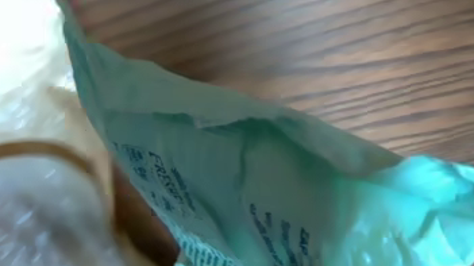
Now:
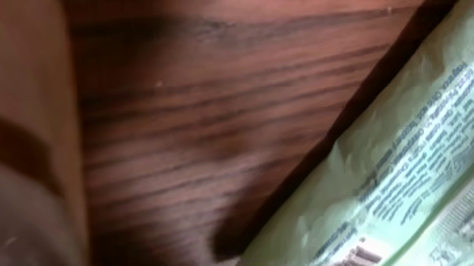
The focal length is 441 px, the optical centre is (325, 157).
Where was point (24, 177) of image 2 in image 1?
[85, 174]
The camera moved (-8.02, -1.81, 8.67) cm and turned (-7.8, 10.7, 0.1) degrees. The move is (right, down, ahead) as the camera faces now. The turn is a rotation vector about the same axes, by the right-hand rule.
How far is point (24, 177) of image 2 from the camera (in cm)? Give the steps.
Same point in image 1: (85, 174)
Lens distortion: small
With the camera's turn undone = (85, 174) rotated by (7.8, -10.7, -0.1) degrees = (-37, 112)
Parallax in y = 112 - 177 = -65 px
Pixels from centre = 112 - 157 = -45 px
Depth = (focal length * move down - pixels from centre * move ahead) / parallax = (441 * (-1.81) - (-45) * 8.67) / (-65) = (-798.21 - (-390.15)) / (-65) = -408.06 / (-65) = 6.3 cm
